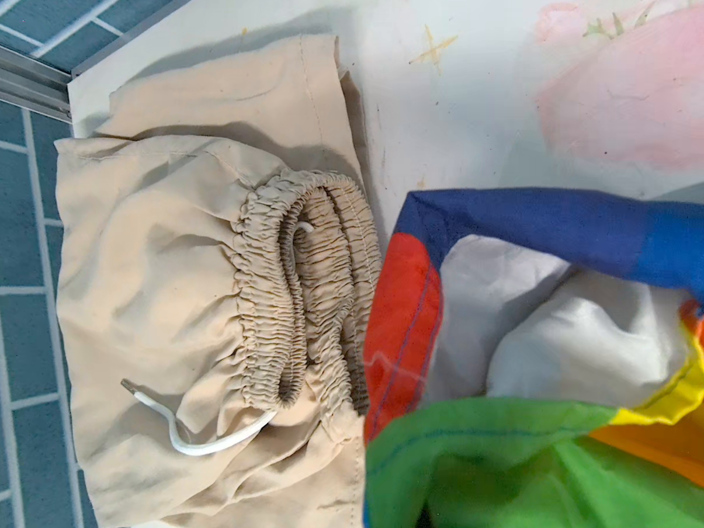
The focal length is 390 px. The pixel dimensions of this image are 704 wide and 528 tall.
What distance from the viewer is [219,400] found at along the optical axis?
0.809 ft

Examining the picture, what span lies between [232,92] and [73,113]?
21.4 centimetres

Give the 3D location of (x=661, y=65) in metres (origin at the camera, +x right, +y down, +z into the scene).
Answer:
(0.154, -0.092, 0.181)

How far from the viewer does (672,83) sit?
0.587 ft

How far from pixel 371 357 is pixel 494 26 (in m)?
0.198

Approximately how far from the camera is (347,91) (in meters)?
0.260

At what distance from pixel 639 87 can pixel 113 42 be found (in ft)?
1.407

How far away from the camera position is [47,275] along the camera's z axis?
1.330 feet

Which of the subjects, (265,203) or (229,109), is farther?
(229,109)

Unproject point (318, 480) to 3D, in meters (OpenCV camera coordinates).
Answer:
(-0.019, 0.127, 0.246)

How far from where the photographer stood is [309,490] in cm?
25.0

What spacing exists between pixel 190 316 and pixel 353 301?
0.103 metres

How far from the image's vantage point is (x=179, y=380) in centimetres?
28.7

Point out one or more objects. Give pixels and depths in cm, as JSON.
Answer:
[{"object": "beige shorts", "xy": [165, 291], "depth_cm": 25.9}]

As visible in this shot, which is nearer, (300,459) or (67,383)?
(300,459)

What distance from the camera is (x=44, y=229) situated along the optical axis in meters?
0.412

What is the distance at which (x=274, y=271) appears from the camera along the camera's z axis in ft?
0.705

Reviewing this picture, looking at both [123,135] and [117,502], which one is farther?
[123,135]
